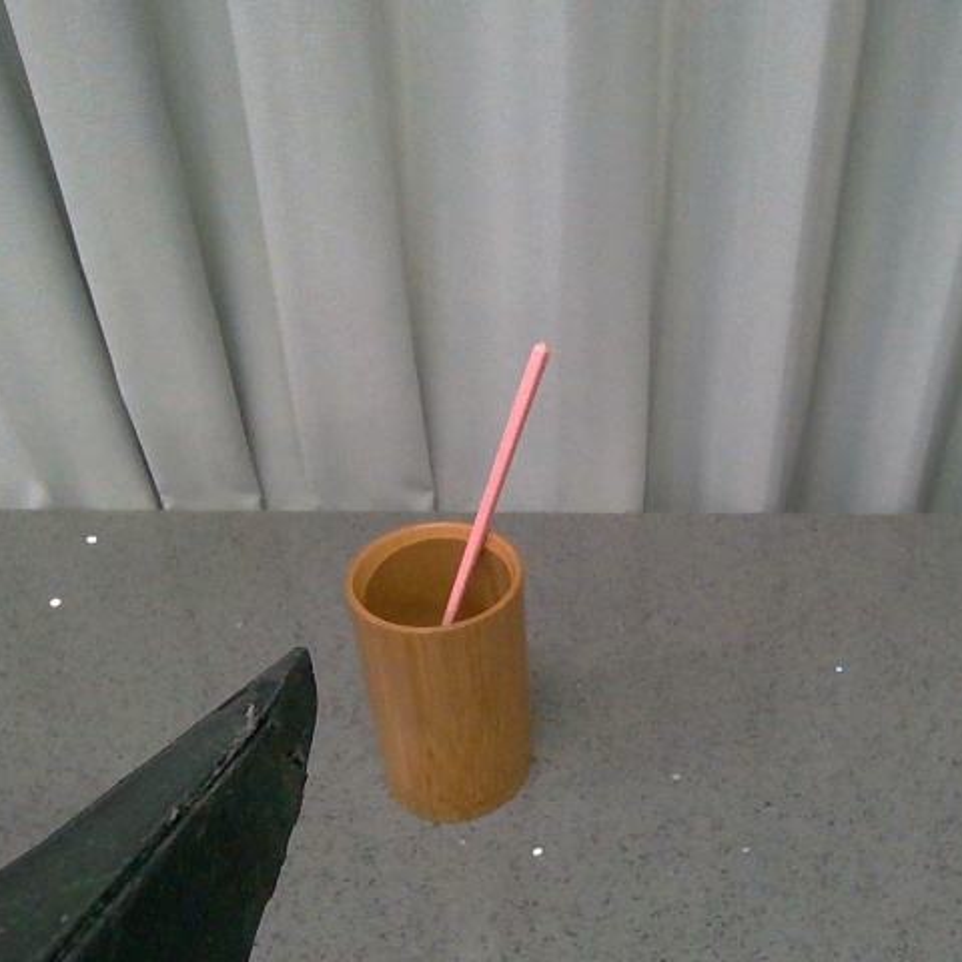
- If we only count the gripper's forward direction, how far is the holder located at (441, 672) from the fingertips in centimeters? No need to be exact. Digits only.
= 18
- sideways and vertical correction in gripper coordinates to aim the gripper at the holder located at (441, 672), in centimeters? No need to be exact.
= 6 left, 17 down
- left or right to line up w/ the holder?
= left
